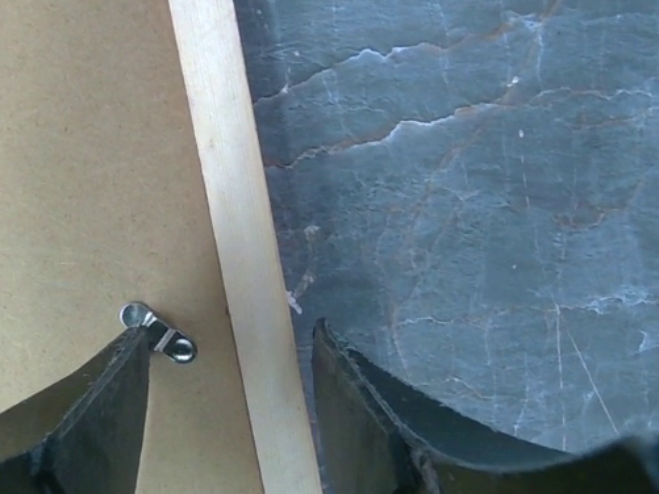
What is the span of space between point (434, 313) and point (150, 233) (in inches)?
3.31

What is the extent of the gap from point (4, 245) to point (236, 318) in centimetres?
6.8

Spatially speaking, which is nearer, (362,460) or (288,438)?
(362,460)

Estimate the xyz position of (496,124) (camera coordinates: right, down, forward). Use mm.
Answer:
(45, -34, 169)

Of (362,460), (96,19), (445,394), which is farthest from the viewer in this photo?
(445,394)

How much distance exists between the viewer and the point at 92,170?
14.7 centimetres

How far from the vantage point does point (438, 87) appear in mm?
166

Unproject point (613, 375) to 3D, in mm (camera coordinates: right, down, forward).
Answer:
(82, 38, 181)

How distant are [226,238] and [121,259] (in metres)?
0.033

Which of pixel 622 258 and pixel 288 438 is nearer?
pixel 288 438

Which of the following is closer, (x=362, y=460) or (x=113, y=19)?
(x=362, y=460)

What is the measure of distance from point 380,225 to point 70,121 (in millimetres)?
90

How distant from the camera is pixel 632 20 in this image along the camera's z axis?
0.174 m

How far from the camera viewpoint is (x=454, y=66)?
0.166m

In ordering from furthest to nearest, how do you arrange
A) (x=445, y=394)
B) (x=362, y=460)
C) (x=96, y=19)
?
(x=445, y=394) → (x=96, y=19) → (x=362, y=460)

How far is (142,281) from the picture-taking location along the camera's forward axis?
0.151m

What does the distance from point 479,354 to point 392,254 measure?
39 mm

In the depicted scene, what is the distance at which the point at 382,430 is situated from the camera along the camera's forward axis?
8.1 centimetres

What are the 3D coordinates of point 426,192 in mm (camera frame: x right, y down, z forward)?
(26, -15, 167)

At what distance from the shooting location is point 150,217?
0.150m

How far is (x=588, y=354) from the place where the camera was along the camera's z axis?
179 mm

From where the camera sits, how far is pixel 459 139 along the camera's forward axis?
0.551ft

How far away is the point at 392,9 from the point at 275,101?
0.040 m
